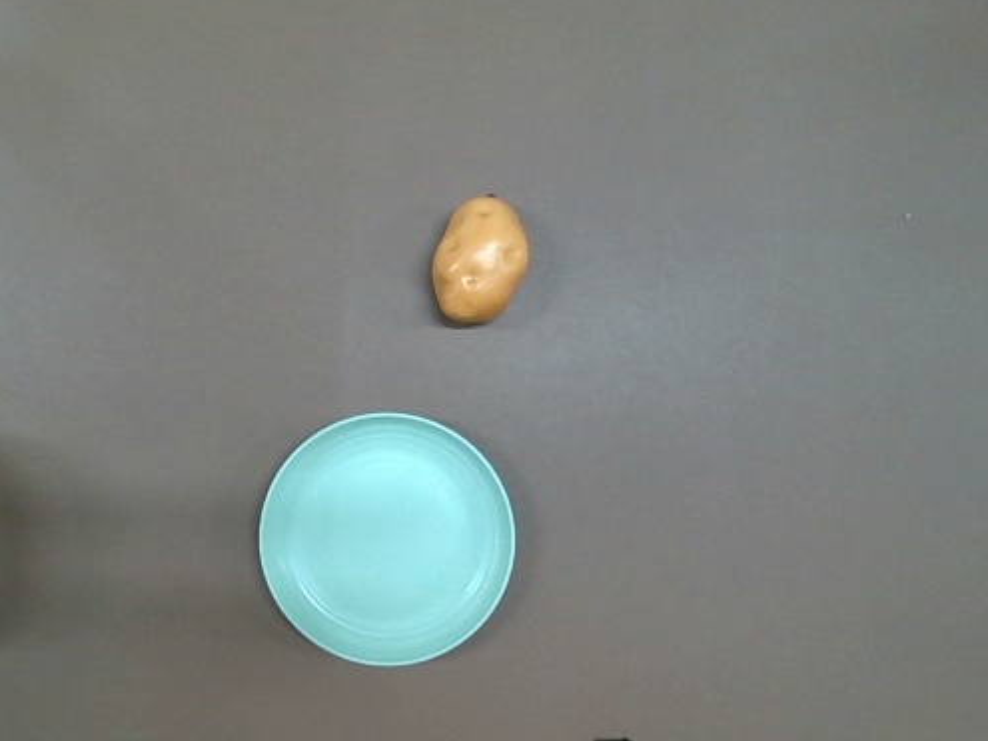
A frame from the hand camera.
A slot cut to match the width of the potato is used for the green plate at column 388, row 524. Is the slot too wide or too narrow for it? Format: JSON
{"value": "too narrow"}
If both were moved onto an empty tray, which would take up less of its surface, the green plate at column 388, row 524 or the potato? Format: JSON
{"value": "the potato"}
